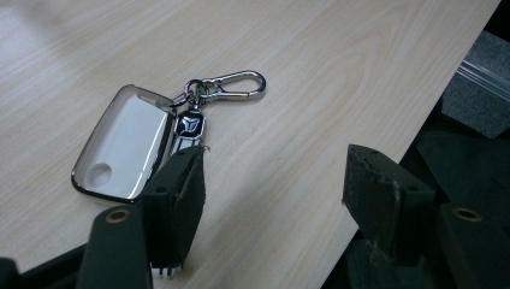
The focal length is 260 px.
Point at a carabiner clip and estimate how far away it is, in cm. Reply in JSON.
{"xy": [214, 82], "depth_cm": 16.9}
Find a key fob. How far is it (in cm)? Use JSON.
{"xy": [126, 148], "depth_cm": 13.8}
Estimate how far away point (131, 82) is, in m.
0.169
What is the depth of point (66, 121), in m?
0.154
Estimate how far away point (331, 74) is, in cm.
18.5
